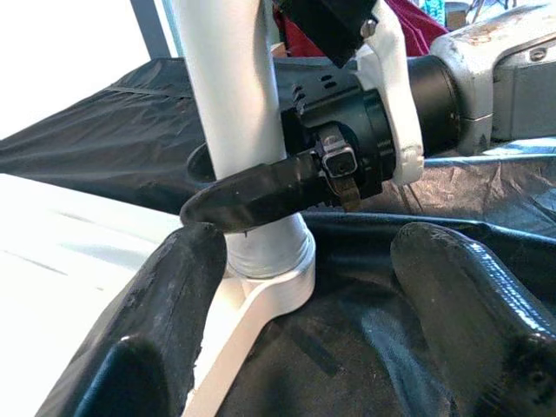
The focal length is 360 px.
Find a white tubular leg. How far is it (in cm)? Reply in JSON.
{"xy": [383, 58], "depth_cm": 12.9}
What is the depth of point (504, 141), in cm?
15.5
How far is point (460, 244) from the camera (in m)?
0.08
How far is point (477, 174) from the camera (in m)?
0.28
